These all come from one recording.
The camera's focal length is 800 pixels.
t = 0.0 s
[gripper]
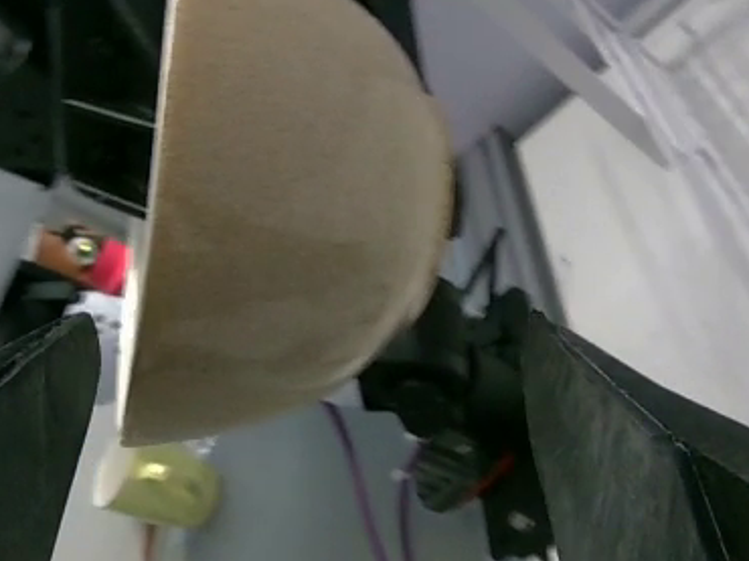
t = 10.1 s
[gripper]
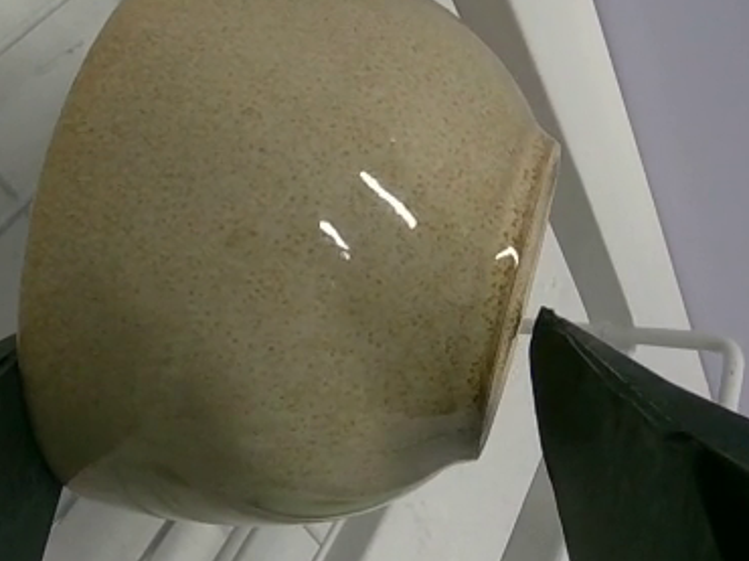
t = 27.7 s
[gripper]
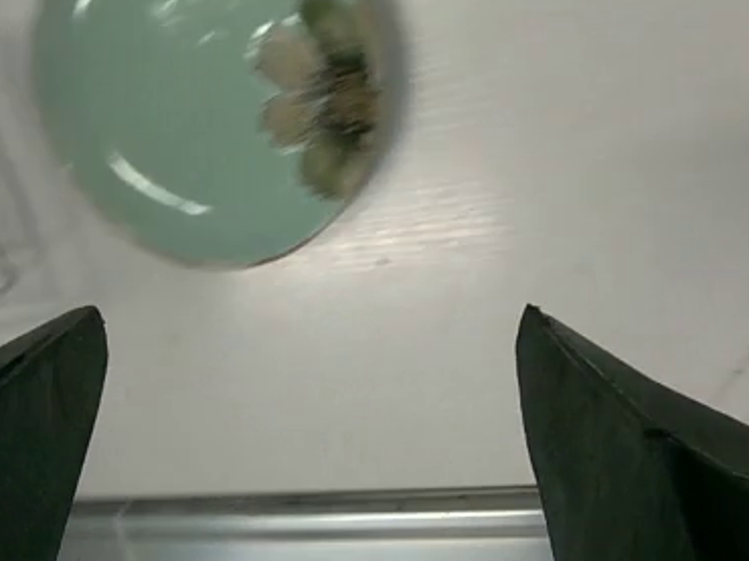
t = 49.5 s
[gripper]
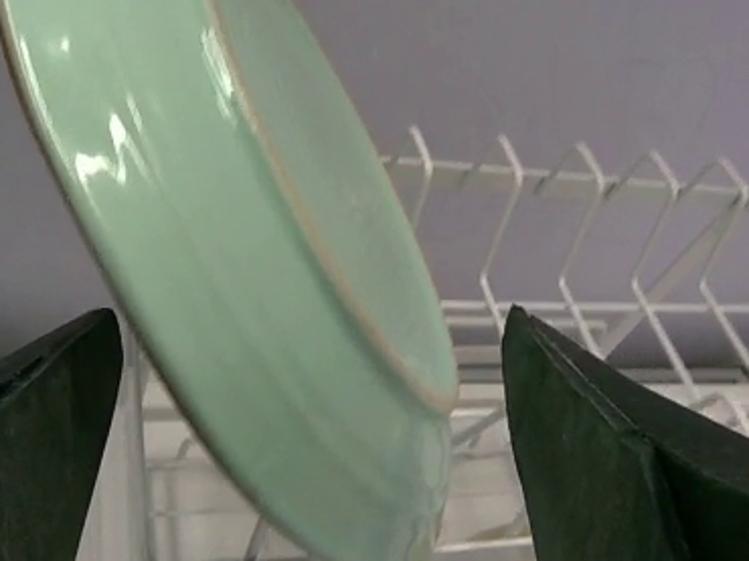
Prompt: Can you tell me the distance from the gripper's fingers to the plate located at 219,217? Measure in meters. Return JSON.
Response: {"result_m": 0.034}

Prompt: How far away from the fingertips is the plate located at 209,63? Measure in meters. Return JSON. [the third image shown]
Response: {"result_m": 0.288}

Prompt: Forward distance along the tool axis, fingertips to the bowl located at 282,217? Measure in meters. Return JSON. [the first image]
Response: {"result_m": 0.007}

